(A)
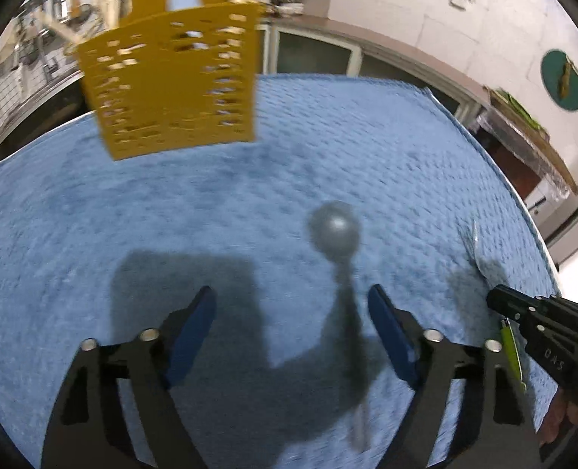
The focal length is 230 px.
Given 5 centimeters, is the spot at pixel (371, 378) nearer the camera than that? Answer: no
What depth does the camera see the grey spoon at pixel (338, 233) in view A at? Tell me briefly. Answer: Its depth is about 16.1 centimeters.
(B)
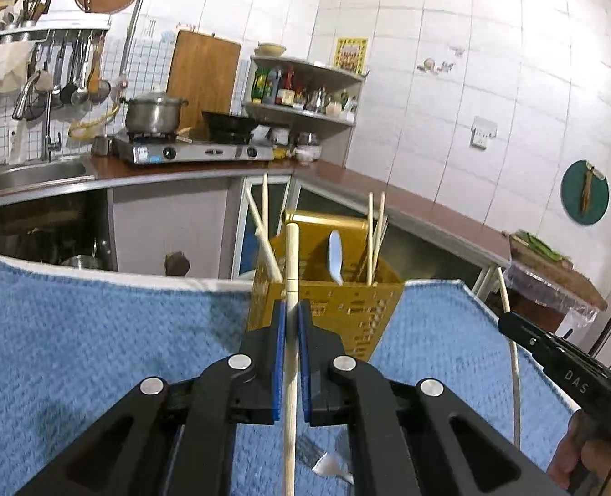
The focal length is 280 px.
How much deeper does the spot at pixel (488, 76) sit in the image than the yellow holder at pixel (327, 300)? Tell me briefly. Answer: by 84.8 centimeters
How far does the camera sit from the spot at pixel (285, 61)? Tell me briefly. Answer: 143.2 centimeters from the camera.
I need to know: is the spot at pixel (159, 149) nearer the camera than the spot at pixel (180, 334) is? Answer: no
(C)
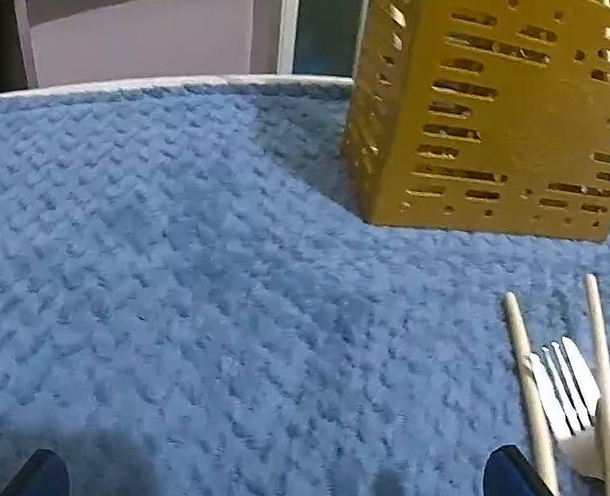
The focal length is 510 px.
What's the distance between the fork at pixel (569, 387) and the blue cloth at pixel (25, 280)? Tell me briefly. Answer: roughly 22.4 centimeters
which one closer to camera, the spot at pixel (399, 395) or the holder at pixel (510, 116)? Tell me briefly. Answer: Looks like the spot at pixel (399, 395).
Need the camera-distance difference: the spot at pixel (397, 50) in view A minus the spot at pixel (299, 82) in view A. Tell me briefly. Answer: 33.8 centimeters, approximately.
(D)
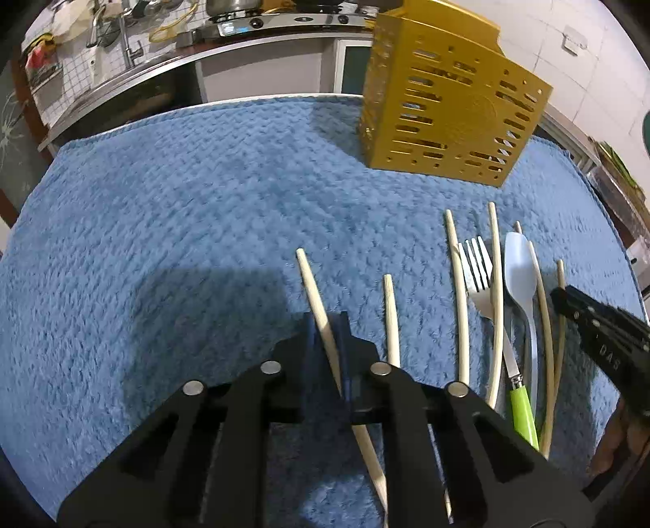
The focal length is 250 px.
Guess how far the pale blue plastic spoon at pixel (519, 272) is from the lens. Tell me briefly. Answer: I'd say 14.0 centimeters.
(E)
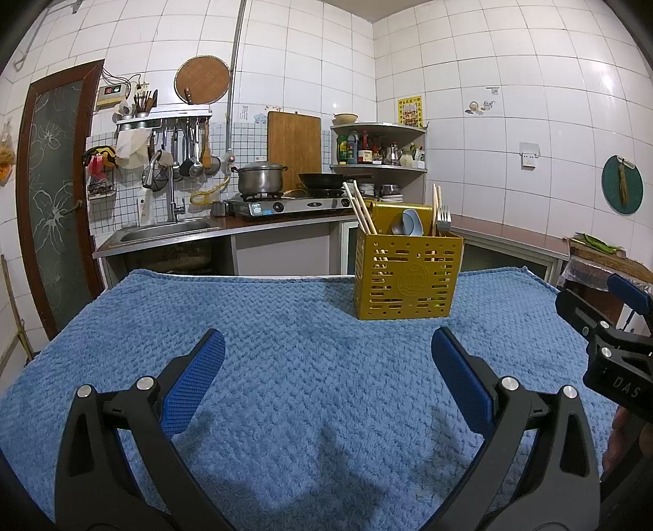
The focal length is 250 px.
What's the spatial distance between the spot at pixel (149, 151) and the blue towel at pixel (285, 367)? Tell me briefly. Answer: Straight line: 147.3 centimeters.
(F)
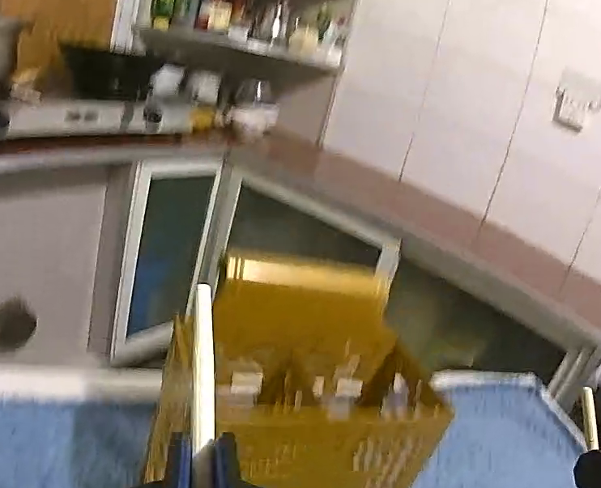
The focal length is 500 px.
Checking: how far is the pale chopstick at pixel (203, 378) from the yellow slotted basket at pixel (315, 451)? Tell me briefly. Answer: That's roughly 12.5 centimeters.
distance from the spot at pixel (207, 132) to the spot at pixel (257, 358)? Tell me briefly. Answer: approx 132.0 centimeters
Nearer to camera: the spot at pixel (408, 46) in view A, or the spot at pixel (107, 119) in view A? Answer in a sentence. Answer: Pretty sure it's the spot at pixel (107, 119) in view A.
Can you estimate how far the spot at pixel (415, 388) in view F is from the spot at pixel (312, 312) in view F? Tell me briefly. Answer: 8.0 centimeters
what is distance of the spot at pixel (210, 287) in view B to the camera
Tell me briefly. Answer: It's roughly 41.2 centimeters from the lens.
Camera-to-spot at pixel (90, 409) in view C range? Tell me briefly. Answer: Estimated at 15.0 centimeters.
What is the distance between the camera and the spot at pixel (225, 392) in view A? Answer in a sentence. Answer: The camera is 10.0 centimeters from the spot at pixel (225, 392) in view A.
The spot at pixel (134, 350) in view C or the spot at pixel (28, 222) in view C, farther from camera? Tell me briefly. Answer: The spot at pixel (28, 222) in view C is farther.
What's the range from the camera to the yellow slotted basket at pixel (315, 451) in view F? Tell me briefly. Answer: Close to 23.2 centimeters.
